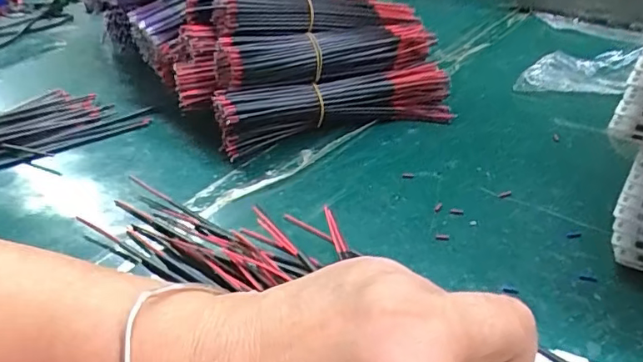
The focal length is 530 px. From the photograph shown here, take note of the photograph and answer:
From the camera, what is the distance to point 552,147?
40.5 centimetres

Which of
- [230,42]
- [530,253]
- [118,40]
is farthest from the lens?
[118,40]

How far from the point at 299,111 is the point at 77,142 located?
0.20m

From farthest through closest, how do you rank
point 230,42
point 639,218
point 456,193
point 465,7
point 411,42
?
point 465,7 > point 411,42 > point 230,42 > point 456,193 > point 639,218

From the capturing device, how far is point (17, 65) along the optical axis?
2.173ft

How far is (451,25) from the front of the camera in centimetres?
64.9

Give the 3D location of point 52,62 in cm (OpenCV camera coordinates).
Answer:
(-33.8, -14.9, 66.3)

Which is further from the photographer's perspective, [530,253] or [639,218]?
[530,253]

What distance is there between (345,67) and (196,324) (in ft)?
0.97

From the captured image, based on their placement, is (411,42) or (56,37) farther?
(56,37)

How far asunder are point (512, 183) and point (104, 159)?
0.33 metres

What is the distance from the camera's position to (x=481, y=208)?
351 millimetres

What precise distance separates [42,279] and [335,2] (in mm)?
375

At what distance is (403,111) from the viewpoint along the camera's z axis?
0.45 m

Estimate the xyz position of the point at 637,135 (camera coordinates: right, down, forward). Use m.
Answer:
(0.152, -0.022, 0.253)

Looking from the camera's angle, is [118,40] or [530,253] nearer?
[530,253]

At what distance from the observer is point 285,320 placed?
193 mm

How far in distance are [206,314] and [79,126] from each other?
35.0 cm

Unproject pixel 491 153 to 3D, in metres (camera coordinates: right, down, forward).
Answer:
(0.129, -0.021, 0.400)

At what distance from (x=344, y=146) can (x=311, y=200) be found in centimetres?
7.3

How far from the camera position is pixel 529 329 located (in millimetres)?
188

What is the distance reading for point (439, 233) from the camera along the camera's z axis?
333 mm

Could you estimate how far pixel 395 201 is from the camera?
1.197ft
